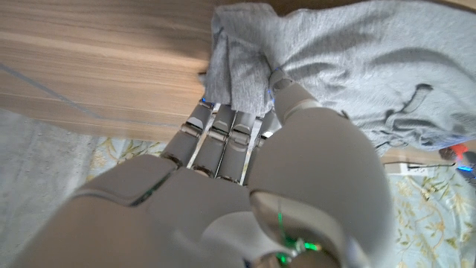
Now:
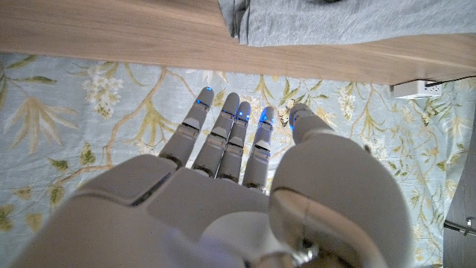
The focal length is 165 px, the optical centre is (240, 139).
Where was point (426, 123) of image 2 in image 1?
[426, 198]
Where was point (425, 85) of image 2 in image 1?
[408, 167]
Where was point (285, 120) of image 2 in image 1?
hidden
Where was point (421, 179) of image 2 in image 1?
[427, 252]
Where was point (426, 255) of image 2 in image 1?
out of view
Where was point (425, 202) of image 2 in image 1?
out of view
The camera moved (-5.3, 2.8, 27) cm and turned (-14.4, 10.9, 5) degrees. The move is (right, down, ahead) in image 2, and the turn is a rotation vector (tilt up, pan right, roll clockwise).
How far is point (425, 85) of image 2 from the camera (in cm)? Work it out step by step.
Match in image 1: (408, 167)
Lens distortion: small
Corrected for the turn = (408, 167) rotated by (14.4, -10.9, -5) degrees = (354, 113)
Disparity in x = 354 - 425 = -71 px
Pixels from centre = 354 - 240 = 114 px
Depth = (focal length · move right - pixels from centre · move ahead) / disparity = (165 · (-5.3) - 114 · 27) / (-71) = (-874.5 - 3078) / (-71) = -3952.5 / (-71) = 55.7 cm
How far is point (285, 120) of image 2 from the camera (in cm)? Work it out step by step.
Match in image 1: hidden, so can't triangulate
Depth by eye ≈ 47.6 cm
